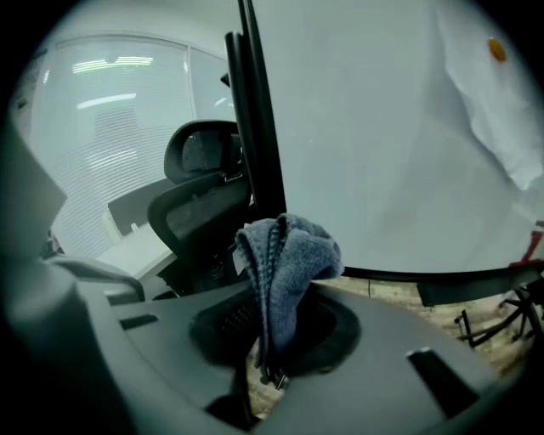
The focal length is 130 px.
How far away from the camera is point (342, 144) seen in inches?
3.83

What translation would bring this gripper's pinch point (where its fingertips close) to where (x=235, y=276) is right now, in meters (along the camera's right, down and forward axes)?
(-0.217, 0.261, 0.524)

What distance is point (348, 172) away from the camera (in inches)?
4.20

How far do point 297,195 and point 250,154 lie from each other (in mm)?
70

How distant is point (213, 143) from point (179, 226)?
0.821ft

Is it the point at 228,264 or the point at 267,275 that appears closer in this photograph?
the point at 267,275

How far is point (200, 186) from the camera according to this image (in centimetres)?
31.4

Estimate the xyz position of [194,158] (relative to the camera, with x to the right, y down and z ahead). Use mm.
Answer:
(-227, -163, 299)

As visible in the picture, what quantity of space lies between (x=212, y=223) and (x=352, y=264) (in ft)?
1.456

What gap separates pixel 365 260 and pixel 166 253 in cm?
59.7

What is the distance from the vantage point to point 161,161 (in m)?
0.738

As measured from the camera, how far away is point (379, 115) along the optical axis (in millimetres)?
74

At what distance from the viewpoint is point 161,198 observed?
0.757 feet

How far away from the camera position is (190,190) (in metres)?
0.291

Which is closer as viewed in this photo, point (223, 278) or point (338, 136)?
point (338, 136)

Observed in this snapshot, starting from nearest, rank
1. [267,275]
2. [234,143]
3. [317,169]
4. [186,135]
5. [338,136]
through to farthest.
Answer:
[267,275] → [338,136] → [317,169] → [186,135] → [234,143]

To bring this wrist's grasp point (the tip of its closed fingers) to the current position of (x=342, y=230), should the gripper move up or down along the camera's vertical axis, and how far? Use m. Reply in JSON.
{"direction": "up", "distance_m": 0.038}

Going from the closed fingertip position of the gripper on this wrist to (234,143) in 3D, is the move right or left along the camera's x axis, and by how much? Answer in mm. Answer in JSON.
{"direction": "left", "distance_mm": 118}

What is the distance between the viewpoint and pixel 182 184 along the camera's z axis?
0.266m

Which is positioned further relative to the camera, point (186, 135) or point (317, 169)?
point (186, 135)

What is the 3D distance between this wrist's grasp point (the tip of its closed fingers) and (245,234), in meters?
0.053

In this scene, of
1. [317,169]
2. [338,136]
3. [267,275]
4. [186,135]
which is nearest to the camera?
[267,275]

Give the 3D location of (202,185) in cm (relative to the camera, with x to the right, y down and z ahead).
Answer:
(-20.6, -8.9, 32.1)

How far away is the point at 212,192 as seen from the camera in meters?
0.366

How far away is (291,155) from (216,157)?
322mm

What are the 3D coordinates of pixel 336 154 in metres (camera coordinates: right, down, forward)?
(0.053, -0.057, 0.103)
